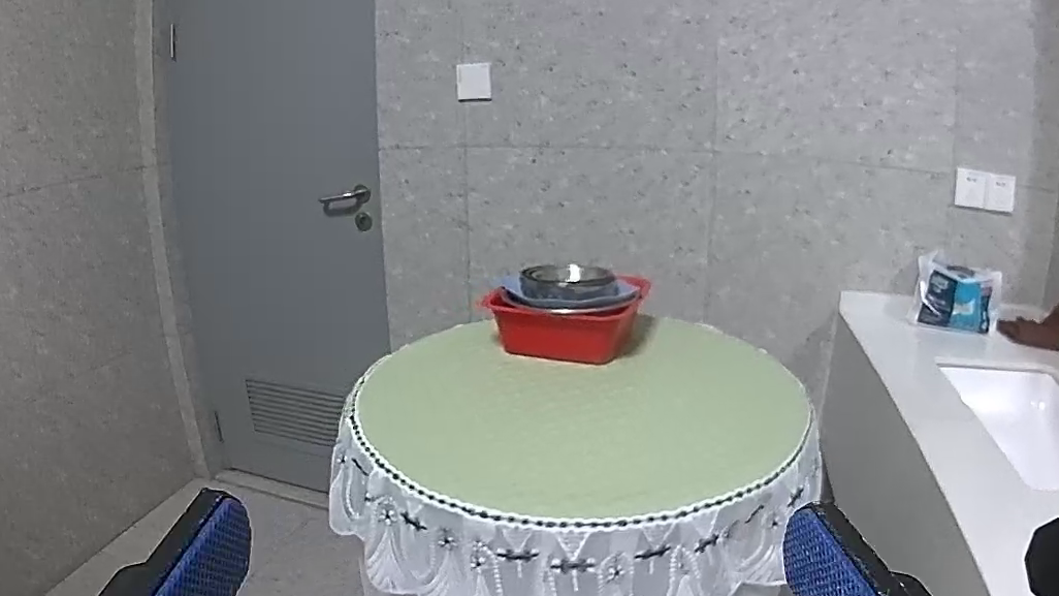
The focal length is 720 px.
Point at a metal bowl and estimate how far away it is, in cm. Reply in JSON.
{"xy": [572, 282], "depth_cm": 111.8}
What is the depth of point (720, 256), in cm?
156.4
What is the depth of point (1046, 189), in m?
1.259
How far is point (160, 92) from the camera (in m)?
1.837
